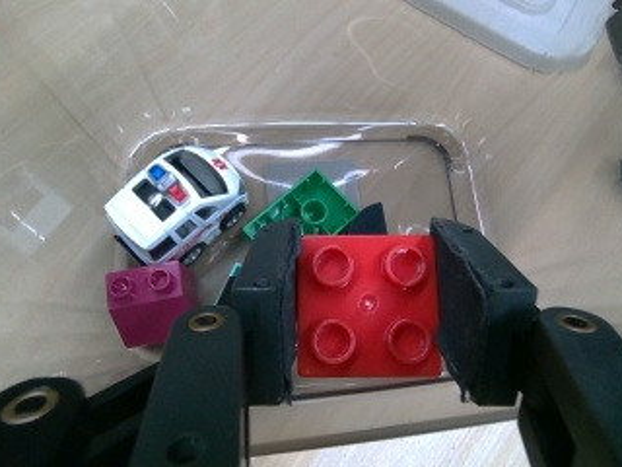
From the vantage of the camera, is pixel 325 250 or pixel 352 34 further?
pixel 352 34

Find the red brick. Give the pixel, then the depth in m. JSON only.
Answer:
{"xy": [368, 304], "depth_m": 0.093}

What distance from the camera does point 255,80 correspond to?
255 mm

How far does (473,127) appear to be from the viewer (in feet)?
0.853

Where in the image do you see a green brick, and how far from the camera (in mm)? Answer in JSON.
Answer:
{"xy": [310, 203], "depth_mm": 206}

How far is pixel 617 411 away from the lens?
0.165 ft

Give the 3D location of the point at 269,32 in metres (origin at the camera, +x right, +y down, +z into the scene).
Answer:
(-0.026, -0.127, 0.266)

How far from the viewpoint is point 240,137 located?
0.794 feet

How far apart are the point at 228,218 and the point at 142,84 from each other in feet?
0.341

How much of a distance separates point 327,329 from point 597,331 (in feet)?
0.164

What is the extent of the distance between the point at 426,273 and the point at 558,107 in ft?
0.785

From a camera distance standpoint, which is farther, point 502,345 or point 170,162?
point 170,162

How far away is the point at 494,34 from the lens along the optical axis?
26.9 cm

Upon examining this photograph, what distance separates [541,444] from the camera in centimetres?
6.4

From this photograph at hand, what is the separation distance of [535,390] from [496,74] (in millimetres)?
256

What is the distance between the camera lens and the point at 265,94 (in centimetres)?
25.3

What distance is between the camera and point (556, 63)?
26.9cm

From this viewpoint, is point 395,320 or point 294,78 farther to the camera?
point 294,78

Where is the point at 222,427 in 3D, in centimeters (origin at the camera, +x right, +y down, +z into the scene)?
(-1.1, 2.3, 5.2)

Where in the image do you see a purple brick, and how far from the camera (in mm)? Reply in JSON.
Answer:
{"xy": [150, 302], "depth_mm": 181}

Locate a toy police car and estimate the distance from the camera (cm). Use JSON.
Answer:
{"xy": [173, 209], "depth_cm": 18.5}
